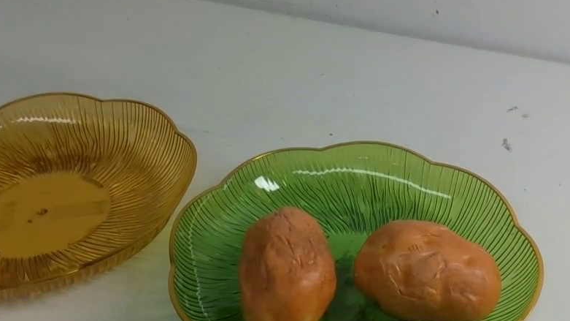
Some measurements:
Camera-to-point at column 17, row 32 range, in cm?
80.5 cm
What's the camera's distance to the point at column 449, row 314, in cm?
39.2 cm
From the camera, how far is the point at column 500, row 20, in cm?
73.8 cm
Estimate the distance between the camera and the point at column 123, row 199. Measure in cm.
53.4 cm
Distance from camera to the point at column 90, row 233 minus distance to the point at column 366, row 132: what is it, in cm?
-11.6 cm
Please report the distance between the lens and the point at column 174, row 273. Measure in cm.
41.7 cm
